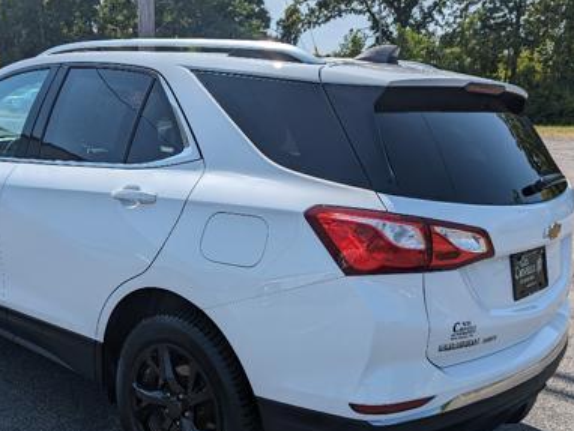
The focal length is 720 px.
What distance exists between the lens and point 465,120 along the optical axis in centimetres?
288

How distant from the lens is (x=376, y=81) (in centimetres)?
255

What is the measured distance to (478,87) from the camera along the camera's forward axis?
2937 mm

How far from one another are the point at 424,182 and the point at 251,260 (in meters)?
0.64

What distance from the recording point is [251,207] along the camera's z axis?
2523 mm

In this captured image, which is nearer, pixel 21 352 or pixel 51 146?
pixel 51 146

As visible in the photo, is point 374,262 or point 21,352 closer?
point 374,262

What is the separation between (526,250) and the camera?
2719mm

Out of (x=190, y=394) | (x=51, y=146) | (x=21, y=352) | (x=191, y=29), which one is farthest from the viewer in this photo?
(x=191, y=29)

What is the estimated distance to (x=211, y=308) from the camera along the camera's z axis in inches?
102

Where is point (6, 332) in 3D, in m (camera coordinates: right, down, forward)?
(-1.43, 0.60, 3.60)

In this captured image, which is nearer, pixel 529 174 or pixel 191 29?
pixel 529 174

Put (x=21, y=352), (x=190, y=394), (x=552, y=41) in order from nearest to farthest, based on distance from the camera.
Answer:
(x=190, y=394) < (x=21, y=352) < (x=552, y=41)

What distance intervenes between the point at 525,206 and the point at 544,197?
0.25 m

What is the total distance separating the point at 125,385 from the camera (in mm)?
2981

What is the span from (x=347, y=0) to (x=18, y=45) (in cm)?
1990

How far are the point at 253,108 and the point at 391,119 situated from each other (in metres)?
0.53

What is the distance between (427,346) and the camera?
236 cm

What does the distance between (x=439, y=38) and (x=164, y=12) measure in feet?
61.6

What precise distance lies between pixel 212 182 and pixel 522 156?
4.31 ft

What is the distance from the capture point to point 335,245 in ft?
7.69

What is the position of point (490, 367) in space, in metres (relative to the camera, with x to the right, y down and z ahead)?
(0.72, 0.54, 2.57)

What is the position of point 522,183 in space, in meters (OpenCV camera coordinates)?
(0.92, -0.12, 2.88)
